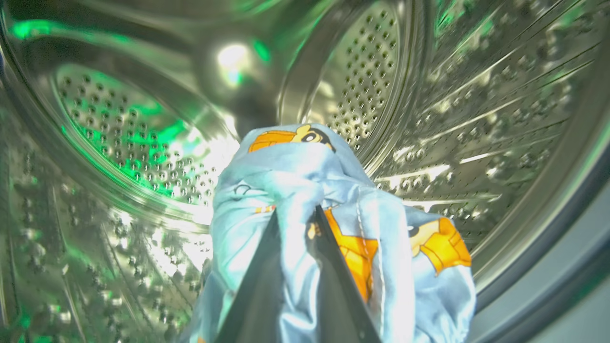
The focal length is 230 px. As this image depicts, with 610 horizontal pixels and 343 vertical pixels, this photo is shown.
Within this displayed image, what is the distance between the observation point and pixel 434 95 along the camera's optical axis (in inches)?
11.92

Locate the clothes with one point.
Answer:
(286, 162)

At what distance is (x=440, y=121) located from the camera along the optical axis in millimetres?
294

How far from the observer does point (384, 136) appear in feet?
1.203

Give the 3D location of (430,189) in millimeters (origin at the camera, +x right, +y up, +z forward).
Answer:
(152, -30, 280)

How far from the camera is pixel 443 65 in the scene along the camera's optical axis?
0.944 ft

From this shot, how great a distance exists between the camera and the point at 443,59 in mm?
288

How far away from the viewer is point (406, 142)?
340 millimetres

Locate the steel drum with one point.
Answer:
(371,71)

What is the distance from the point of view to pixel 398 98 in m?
0.340

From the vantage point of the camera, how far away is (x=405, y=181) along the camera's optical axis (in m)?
0.324
